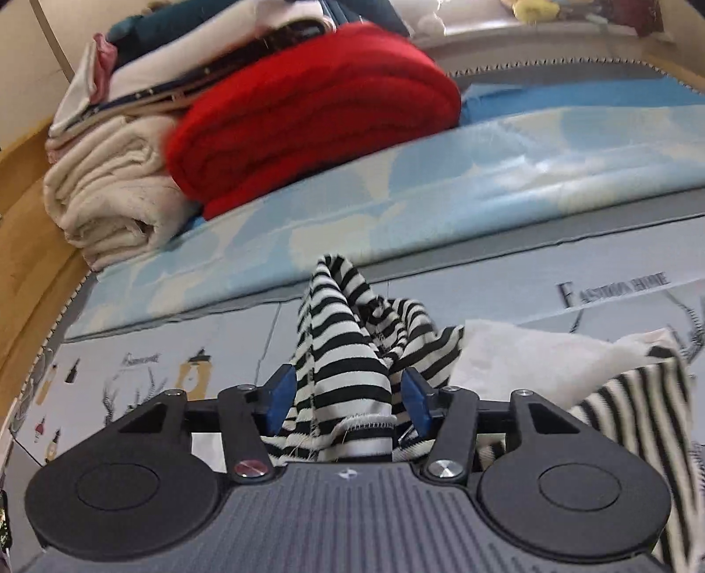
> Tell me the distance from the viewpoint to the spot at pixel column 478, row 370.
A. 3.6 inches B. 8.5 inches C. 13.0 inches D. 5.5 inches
B.
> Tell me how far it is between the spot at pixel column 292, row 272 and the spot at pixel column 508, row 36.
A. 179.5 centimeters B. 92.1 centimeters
B.
